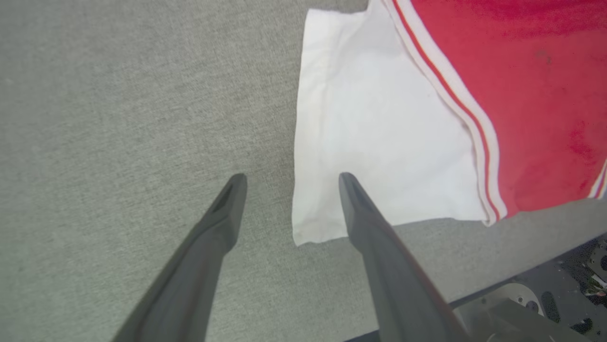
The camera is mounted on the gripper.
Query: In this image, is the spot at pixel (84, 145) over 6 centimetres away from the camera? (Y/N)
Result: Y.
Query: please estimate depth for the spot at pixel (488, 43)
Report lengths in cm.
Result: Roughly 14.3 centimetres.
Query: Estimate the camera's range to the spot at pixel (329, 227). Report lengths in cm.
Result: Roughly 14.4 centimetres.
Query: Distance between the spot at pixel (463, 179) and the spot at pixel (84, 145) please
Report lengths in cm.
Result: Roughly 24.0 centimetres.
